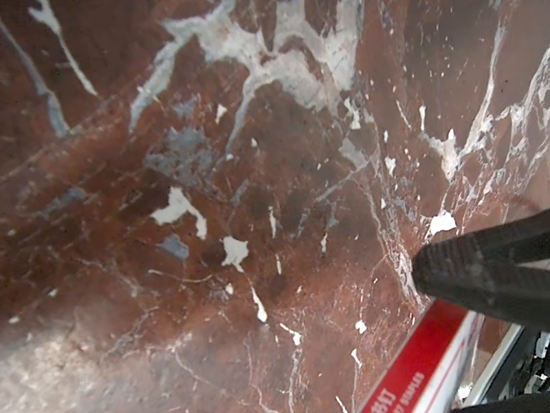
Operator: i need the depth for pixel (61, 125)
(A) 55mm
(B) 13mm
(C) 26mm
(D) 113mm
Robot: D
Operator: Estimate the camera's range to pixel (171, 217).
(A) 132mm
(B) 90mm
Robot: A
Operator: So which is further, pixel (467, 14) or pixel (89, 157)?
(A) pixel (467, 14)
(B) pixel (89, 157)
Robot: A
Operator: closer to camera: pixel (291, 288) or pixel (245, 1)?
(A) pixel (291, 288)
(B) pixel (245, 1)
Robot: B
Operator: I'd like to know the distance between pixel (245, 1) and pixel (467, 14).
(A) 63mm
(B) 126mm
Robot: B
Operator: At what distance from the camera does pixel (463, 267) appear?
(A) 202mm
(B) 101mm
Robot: B
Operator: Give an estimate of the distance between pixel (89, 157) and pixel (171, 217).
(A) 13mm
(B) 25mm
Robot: B
